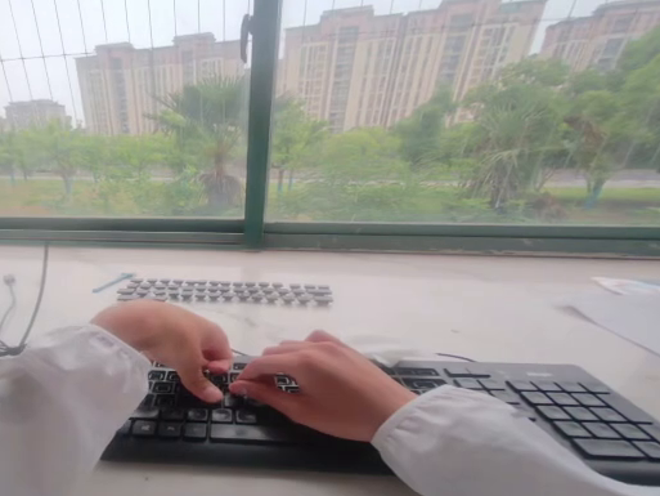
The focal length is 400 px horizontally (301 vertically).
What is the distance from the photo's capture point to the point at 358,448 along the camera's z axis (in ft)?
0.944

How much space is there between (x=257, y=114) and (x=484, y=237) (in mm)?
545

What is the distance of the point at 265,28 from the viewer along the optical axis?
0.712 metres

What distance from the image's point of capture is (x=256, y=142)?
2.490 ft

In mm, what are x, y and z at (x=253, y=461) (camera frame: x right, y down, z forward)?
(-48, 197, 255)

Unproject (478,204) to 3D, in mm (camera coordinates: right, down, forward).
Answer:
(2089, -802, 7296)

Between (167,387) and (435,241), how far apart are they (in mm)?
736

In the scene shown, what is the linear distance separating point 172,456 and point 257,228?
66.3 centimetres

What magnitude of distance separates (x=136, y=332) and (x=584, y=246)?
969 mm

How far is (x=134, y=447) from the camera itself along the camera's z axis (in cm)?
23.7

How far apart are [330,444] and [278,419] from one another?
0.042 m

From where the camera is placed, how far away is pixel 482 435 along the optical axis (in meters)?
0.237

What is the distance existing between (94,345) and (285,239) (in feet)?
2.289

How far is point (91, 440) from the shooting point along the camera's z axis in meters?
0.188

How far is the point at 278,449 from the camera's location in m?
0.271

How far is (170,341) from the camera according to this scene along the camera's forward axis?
0.859 feet

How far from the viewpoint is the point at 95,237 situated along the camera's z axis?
35.42 inches

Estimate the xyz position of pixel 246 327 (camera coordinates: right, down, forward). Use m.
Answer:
(-0.099, 0.128, 0.484)
